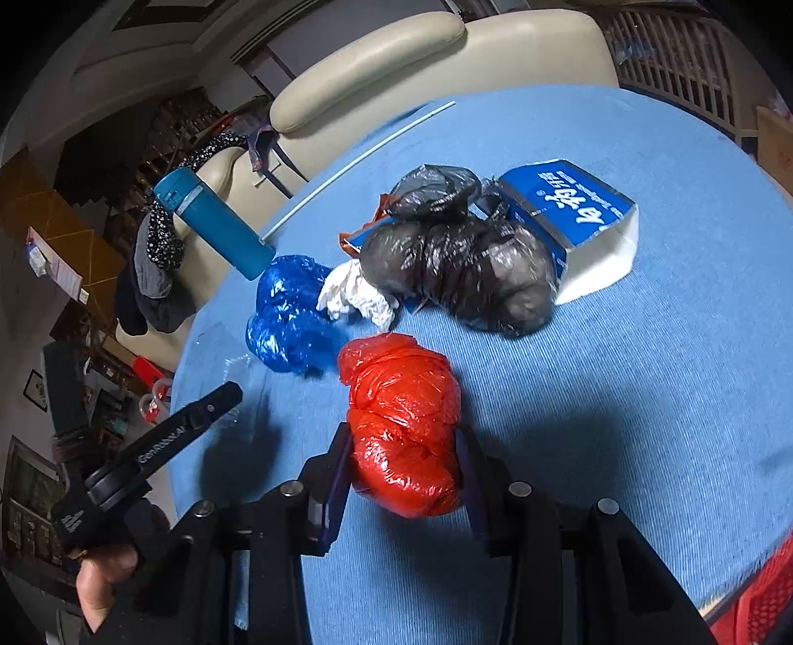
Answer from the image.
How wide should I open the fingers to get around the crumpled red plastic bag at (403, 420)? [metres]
About 0.042 m
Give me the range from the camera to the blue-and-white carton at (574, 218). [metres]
About 0.124 m
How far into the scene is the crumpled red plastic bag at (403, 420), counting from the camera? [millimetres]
About 104 mm
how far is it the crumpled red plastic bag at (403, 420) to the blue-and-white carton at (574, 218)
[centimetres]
About 12.5 cm
